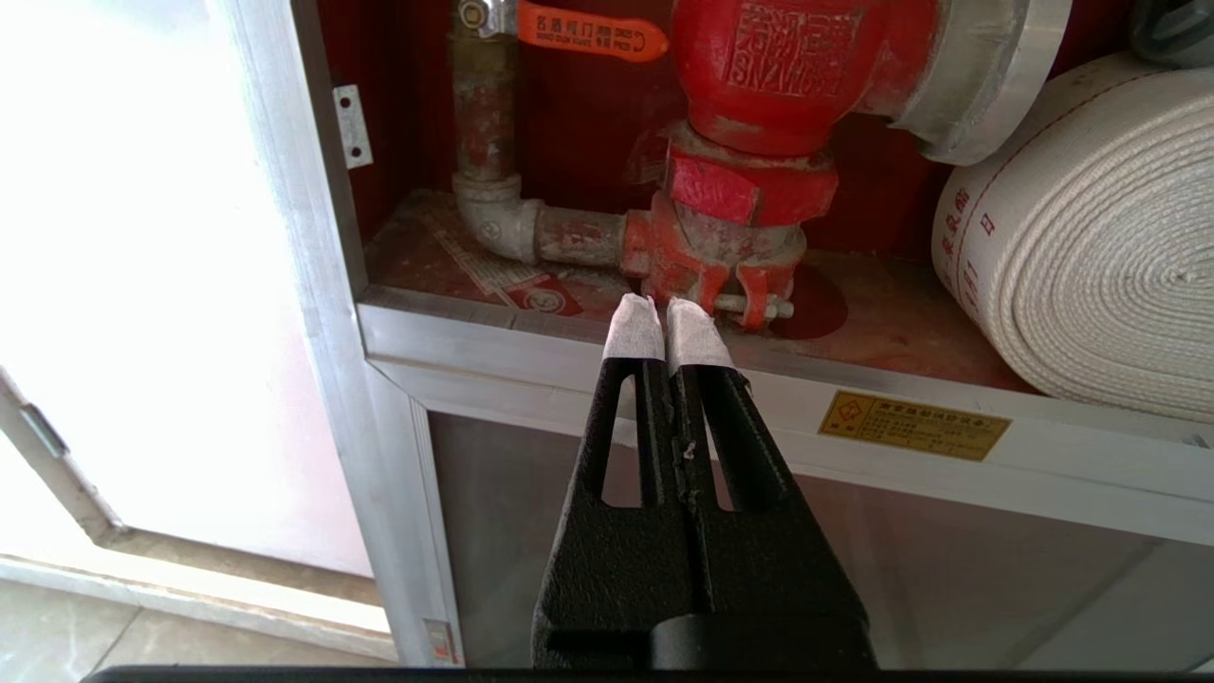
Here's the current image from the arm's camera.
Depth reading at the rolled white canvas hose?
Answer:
29.9 centimeters
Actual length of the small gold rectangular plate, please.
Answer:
9.3 centimeters
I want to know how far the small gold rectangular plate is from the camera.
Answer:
33.4 centimeters
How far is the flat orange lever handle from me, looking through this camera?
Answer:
28.1 centimeters
